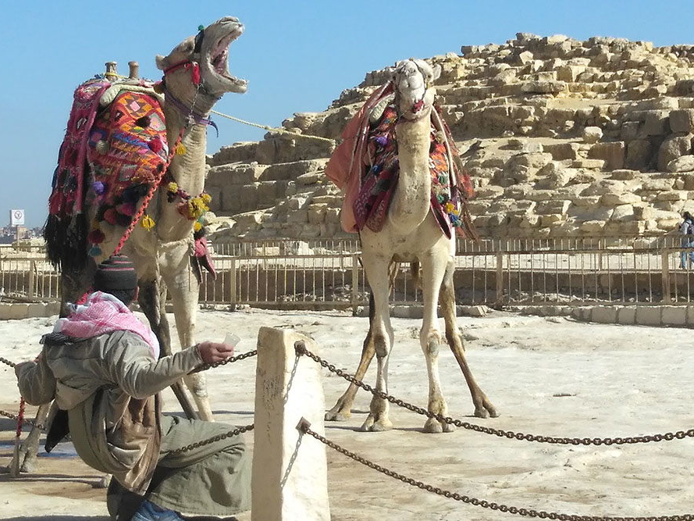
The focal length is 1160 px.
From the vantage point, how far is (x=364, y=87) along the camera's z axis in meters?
67.9

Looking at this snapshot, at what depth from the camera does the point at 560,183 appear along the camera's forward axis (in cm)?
3795

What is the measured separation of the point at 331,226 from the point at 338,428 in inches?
1291

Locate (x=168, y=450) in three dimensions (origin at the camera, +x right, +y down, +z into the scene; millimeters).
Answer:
(-781, 829, 5060)

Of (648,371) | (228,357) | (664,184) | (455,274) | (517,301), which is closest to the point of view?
(228,357)

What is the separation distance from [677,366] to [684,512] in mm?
6052

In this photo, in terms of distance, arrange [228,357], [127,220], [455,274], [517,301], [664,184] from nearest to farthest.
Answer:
[228,357] < [127,220] < [517,301] < [455,274] < [664,184]

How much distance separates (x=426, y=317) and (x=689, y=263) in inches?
447

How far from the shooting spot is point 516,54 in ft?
209

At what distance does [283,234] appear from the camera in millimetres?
42656

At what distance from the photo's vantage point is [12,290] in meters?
23.0

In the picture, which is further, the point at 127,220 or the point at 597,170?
the point at 597,170

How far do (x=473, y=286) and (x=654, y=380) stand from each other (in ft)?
36.3

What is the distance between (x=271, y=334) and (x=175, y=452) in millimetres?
671

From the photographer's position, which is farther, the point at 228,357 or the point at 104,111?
the point at 104,111

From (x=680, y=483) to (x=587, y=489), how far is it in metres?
0.53

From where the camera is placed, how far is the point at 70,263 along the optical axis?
765cm

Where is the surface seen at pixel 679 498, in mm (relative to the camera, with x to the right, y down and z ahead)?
(1643, 1177, 5696)

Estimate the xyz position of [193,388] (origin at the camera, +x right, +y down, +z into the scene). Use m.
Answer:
(-0.99, 0.82, 7.43)

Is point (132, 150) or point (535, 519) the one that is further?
point (132, 150)

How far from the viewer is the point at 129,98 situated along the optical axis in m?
7.45

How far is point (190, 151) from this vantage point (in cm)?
746

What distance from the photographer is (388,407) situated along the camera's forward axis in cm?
867
